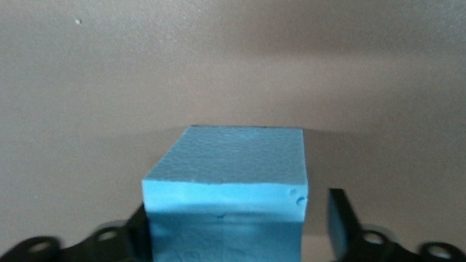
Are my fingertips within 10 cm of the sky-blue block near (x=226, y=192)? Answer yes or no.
yes
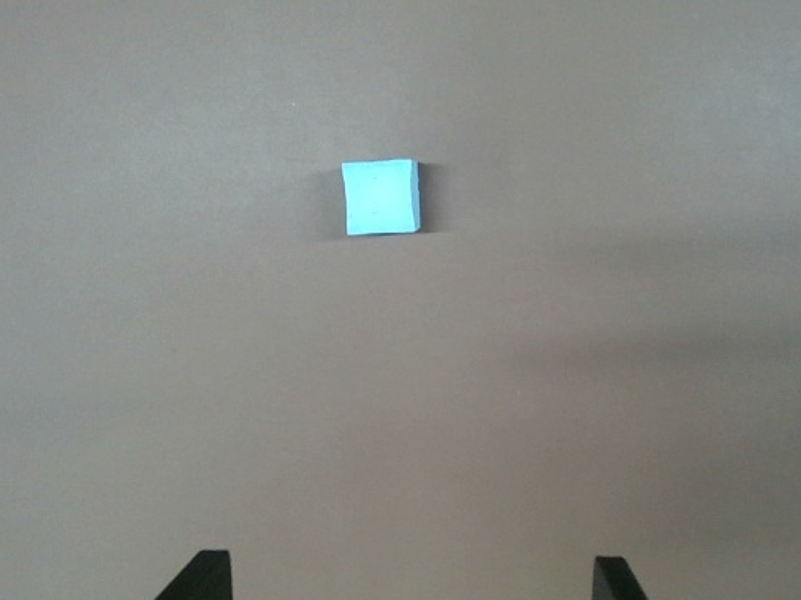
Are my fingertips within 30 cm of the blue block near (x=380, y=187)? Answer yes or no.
no
